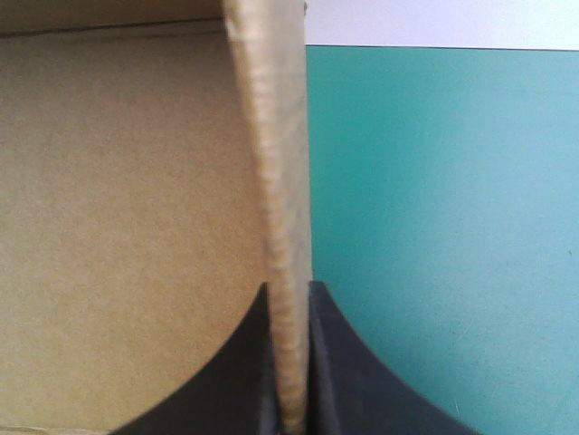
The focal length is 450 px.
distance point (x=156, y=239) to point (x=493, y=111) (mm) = 402
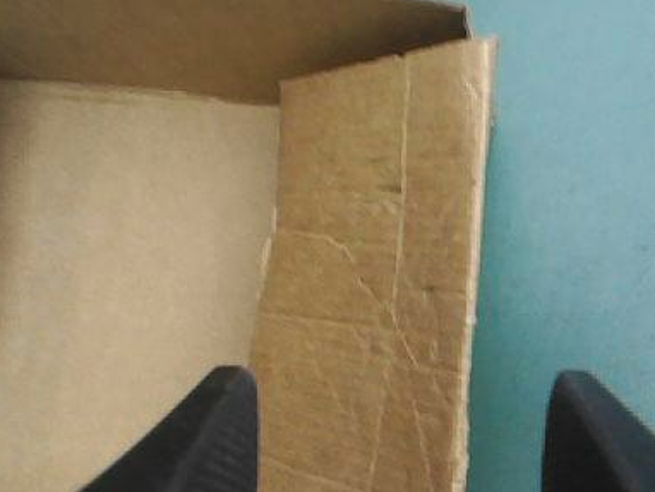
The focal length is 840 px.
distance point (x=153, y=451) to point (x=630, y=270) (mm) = 262
